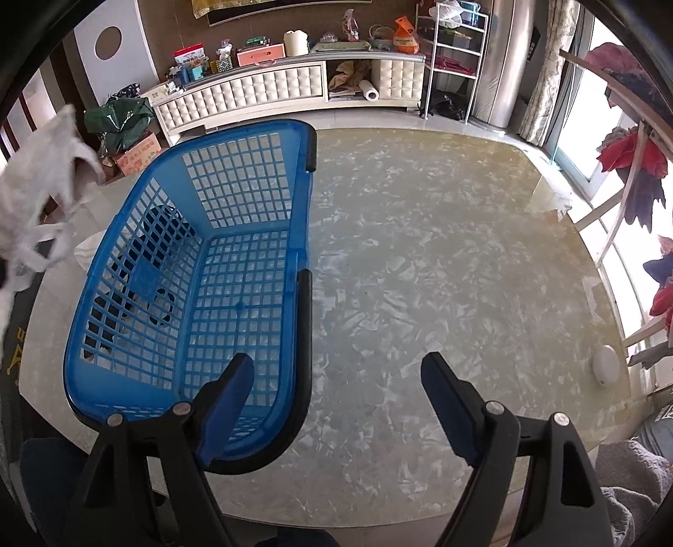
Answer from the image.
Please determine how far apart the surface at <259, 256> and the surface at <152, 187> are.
About 0.140 m.

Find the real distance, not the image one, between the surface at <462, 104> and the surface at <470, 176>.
About 1.434 m.

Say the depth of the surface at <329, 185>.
About 0.335 m.

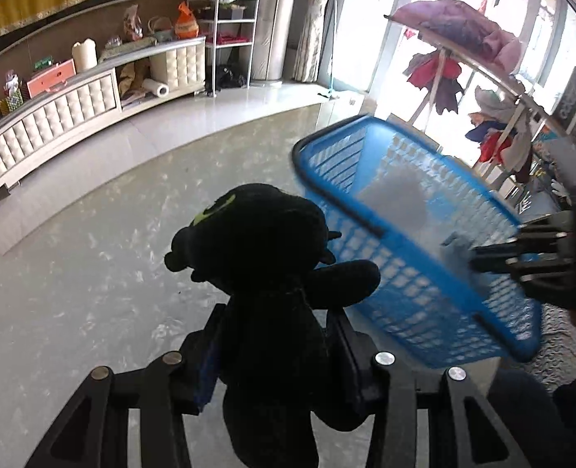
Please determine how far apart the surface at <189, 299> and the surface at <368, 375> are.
About 0.199 m.

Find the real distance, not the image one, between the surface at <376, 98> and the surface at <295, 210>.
About 1.997 m.

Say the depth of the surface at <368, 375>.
About 0.070 m.

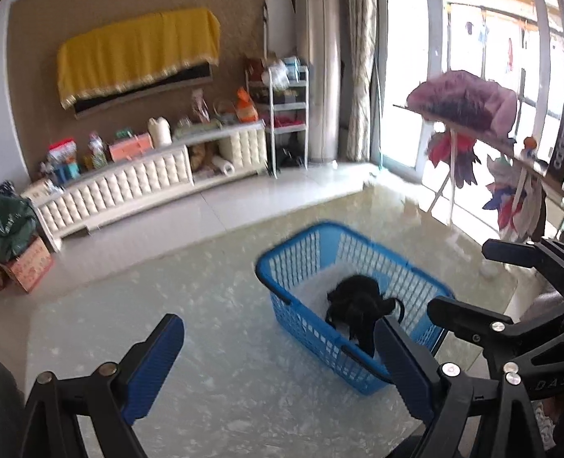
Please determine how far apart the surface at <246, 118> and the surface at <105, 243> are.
About 1.200 m.

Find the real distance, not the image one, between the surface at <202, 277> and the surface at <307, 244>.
About 0.235 m.

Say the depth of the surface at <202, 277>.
About 0.501 m.

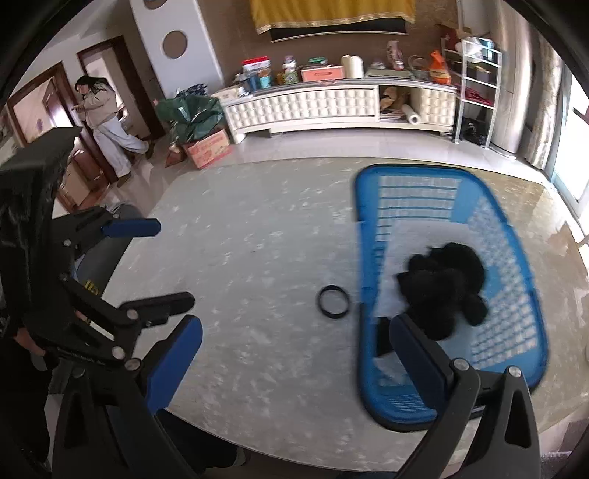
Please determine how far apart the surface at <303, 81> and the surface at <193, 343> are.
About 1.578 m.

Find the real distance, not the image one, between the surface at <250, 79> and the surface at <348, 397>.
About 1.736 m.

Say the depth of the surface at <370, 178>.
About 0.256 m.

